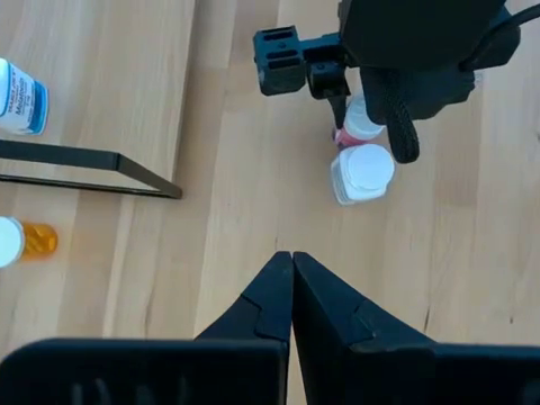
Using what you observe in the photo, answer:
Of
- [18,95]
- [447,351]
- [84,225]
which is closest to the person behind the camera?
[447,351]

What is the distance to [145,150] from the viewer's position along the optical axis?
0.342 metres

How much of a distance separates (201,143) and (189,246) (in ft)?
0.365

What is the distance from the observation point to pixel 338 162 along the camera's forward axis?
344mm

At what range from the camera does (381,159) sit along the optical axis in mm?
313

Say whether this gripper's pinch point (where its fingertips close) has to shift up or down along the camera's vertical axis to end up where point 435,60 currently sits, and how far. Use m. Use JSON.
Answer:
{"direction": "up", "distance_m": 0.088}

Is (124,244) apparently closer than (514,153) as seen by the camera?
Yes

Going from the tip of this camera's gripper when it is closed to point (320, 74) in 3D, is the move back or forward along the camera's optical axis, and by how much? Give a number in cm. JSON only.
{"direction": "forward", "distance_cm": 15.7}

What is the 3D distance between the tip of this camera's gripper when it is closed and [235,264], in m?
0.276

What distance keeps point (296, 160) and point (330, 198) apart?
5.4cm

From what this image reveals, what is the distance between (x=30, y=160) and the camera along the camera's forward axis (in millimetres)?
200

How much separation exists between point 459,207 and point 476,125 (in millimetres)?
94

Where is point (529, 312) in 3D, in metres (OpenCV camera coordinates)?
(0.270, 0.115, 0.384)

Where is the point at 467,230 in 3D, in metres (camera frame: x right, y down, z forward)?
(0.210, 0.029, 0.392)

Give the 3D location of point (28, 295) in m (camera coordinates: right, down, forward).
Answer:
(-0.252, 0.097, 0.367)

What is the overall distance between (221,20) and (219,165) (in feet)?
0.539

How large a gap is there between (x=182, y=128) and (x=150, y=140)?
5.6cm

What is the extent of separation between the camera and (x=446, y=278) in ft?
1.263

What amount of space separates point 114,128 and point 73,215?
0.107 meters

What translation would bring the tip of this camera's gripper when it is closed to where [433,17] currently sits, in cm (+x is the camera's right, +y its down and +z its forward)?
(6.3, -9.8, 4.6)

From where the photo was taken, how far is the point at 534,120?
1.338ft

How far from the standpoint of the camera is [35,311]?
0.366 m

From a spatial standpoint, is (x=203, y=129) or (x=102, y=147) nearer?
(x=102, y=147)

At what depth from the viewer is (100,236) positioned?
14.80 inches

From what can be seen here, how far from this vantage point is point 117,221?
14.88 inches

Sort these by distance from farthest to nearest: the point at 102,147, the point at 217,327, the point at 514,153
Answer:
the point at 514,153 > the point at 102,147 > the point at 217,327

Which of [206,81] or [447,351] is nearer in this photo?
[447,351]
